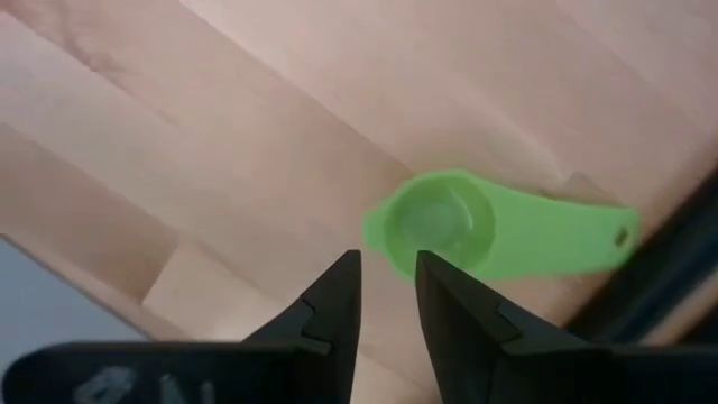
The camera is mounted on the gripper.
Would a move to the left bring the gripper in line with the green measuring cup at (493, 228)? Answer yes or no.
no
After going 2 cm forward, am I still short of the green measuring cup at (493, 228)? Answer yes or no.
yes
